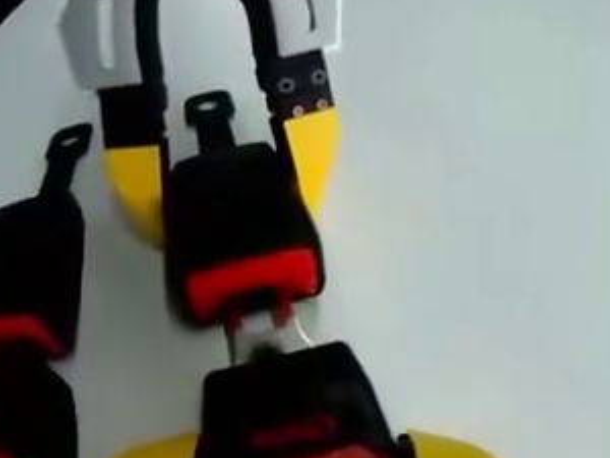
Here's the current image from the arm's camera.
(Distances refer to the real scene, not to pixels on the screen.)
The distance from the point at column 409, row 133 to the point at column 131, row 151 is 0.149 m.
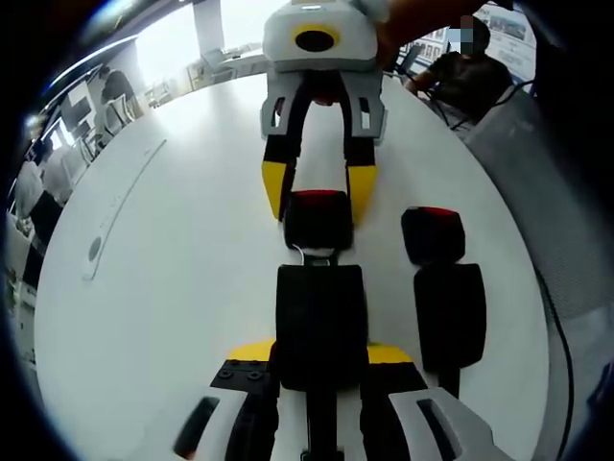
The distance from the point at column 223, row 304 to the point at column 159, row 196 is 0.181 m.
